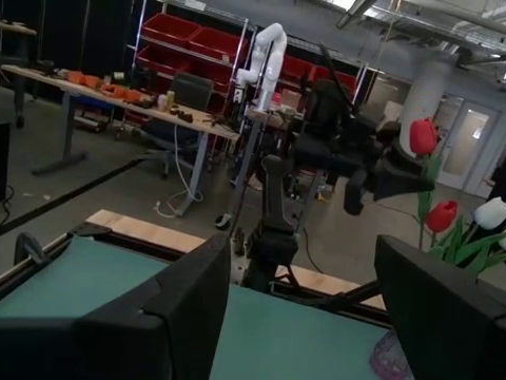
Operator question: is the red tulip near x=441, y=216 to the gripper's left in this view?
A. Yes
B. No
B
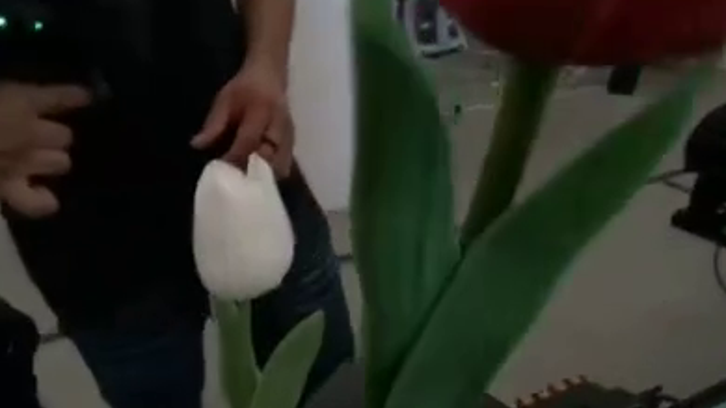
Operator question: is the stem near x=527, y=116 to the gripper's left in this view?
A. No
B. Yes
A
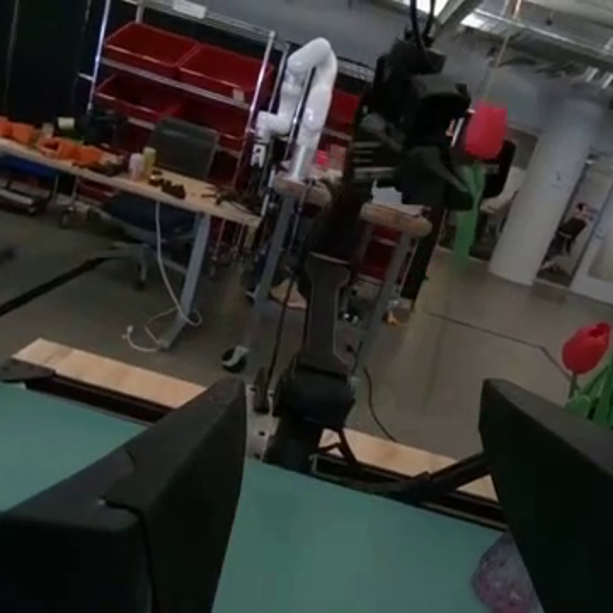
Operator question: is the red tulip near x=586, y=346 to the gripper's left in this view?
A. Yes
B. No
B
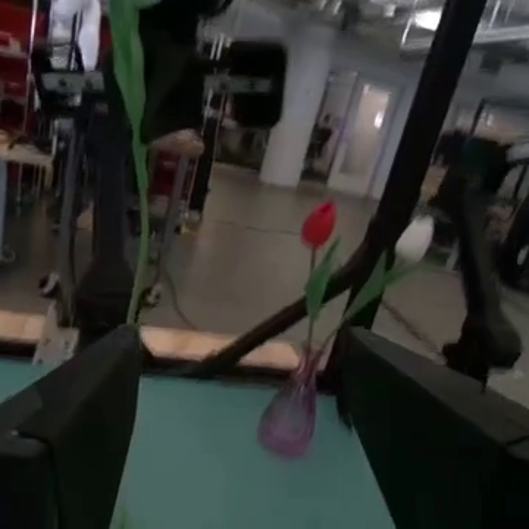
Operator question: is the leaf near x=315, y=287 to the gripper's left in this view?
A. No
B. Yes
A
